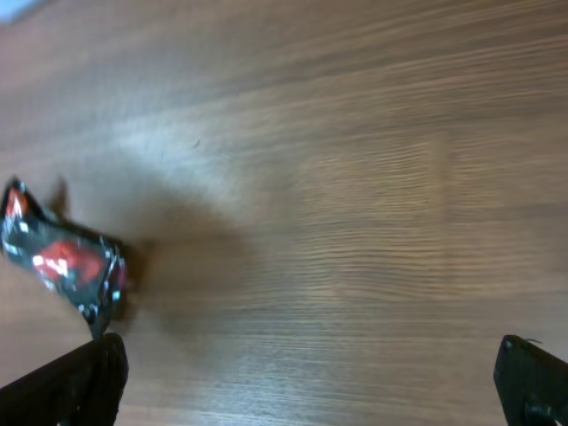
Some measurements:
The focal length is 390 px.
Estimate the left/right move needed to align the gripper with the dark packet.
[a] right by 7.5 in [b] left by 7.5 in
b
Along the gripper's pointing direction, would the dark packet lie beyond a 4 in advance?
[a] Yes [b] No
a
